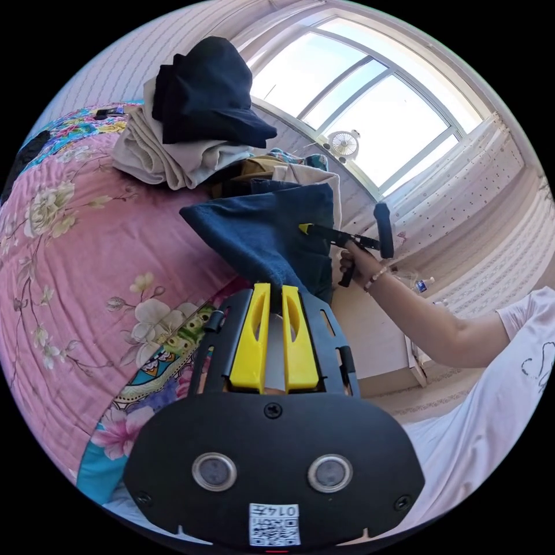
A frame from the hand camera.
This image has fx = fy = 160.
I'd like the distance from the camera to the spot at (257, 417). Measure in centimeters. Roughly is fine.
4 centimeters
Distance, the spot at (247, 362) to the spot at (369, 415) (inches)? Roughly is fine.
2 inches
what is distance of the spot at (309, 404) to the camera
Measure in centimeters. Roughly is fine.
5 centimeters
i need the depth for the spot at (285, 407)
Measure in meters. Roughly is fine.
0.05 meters
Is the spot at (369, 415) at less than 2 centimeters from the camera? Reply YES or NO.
NO
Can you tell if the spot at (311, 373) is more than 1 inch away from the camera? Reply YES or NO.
YES
